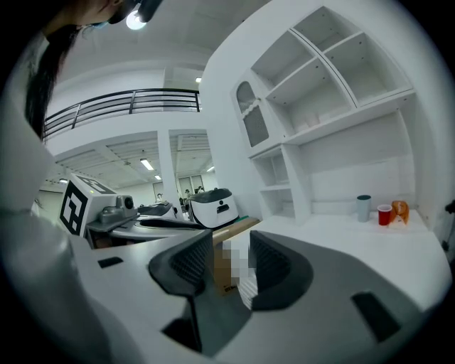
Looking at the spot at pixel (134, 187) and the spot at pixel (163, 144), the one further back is the spot at pixel (134, 187).
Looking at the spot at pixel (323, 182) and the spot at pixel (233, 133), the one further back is the spot at pixel (233, 133).
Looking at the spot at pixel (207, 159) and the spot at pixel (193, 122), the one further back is the spot at pixel (207, 159).
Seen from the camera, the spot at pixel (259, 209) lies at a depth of 1.13 m.
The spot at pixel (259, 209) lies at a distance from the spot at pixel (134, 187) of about 4.93 m.
